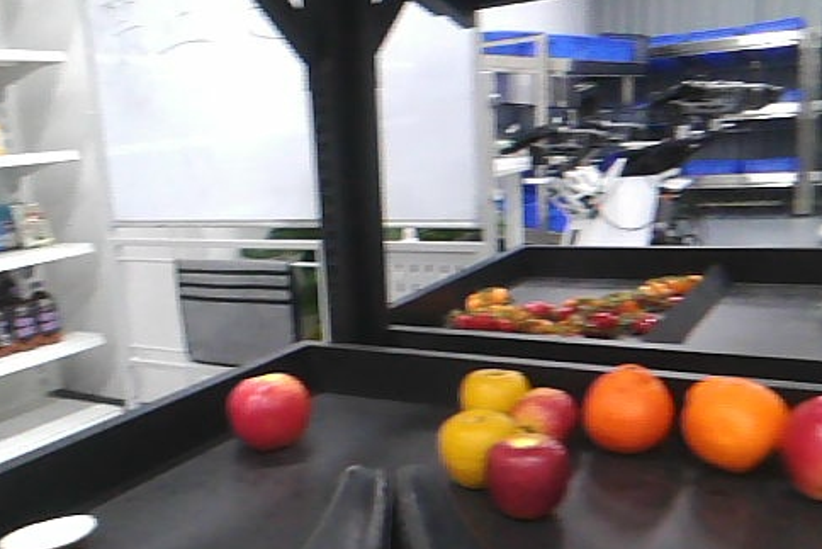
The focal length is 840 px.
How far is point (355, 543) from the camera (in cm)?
9.3
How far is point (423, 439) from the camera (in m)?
1.012
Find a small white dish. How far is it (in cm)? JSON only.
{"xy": [45, 537], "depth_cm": 76.1}
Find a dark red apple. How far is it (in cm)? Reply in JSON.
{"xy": [527, 475], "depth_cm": 76.5}
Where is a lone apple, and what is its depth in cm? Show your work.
Location: (270, 408)
Edge pixels: (229, 421), (310, 402)
Span in pixels = √((310 - 229)² + (421 - 402)²) = 83 px
Real span ≈ 9.7 cm
Depth = focal length · real span / span in pixels = 840 · 9.7 / 83 = 98.2 cm
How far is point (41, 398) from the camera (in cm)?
313.4
